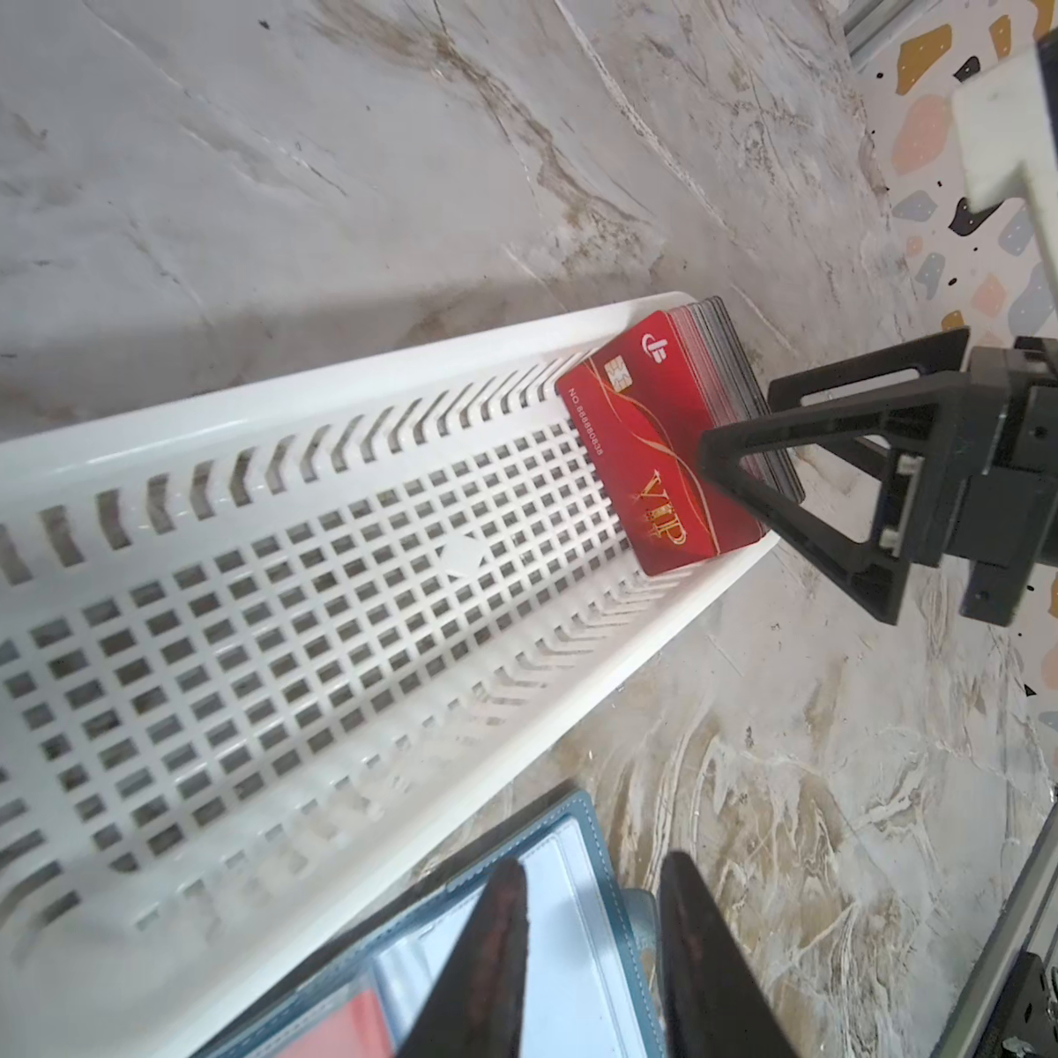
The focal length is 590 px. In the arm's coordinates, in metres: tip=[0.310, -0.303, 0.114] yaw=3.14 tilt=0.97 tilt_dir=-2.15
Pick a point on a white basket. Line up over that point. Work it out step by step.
White basket: at (160, 659)
Going straight down, the gripper lands at: (428, 854)
Gap right in the image ~ -0.055 m
Gap up in the image ~ 0.042 m
Image right, in the arm's axes = (cos(yaw), sin(yaw)) = (cos(3.14), sin(3.14)) = (-1.000, 0.002)
Image up, in the arm's axes = (-sin(yaw), cos(yaw)) = (-0.002, -1.000)
Move = gap right * image right + gap up * image up = -0.055 * (-1.000, 0.002) + 0.042 * (-0.002, -1.000) = (0.055, -0.042) m
Target = tip + move = (0.310, -0.303) + (0.055, -0.042) = (0.365, -0.345) m
Length of the move = sqrt(0.055**2 + (-0.042)**2) = 0.069 m
Lined up before moving (within 0.02 m)? 0.069 >= 0.02, so no
